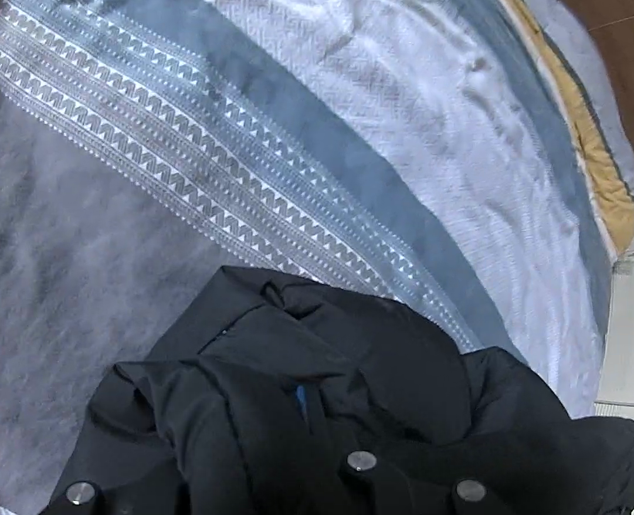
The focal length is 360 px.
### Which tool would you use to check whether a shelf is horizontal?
A spirit level

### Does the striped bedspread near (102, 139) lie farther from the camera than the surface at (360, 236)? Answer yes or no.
No.

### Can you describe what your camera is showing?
A black jacket with silver snaps lies on a bed covered with a grey, blue and white patterned bedspread.

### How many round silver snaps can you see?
Three snaps

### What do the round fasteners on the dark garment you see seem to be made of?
They seem to be made of shiny, silver-coloured metal.

